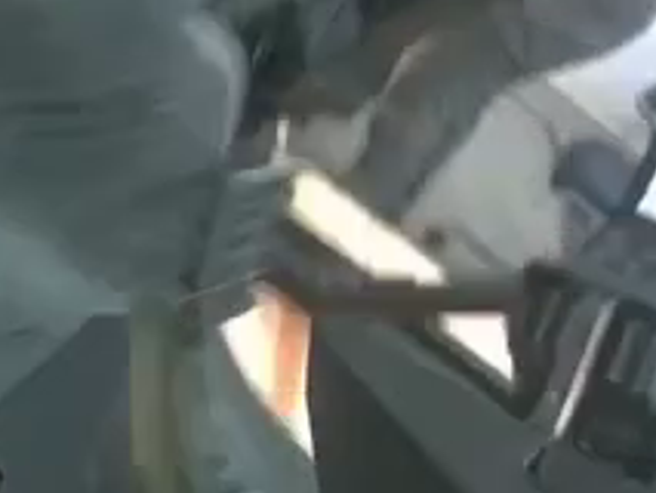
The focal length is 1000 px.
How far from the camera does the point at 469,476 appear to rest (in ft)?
0.24

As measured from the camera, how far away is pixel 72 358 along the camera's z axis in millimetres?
90

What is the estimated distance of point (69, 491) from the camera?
6.6cm

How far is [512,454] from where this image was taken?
7.8 centimetres

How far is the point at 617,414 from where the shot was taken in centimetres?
35.3

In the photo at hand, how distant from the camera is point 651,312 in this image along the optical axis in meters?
0.36

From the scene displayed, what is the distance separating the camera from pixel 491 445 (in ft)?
0.26

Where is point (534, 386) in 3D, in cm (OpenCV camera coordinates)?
(6.7, 4.7, 36.1)

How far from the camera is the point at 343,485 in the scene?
9.7 cm

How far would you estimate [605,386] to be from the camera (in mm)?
352
